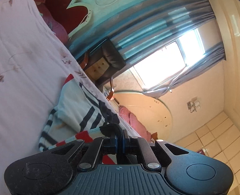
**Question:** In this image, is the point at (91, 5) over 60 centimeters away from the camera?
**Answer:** yes

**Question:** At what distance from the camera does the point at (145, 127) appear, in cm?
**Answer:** 233.1 centimeters

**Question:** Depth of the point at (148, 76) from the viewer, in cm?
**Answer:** 186.2 centimeters

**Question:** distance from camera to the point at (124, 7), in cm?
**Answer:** 122.4 centimeters

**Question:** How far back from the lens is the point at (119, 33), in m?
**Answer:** 1.359 meters

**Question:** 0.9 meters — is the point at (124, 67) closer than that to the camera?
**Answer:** no

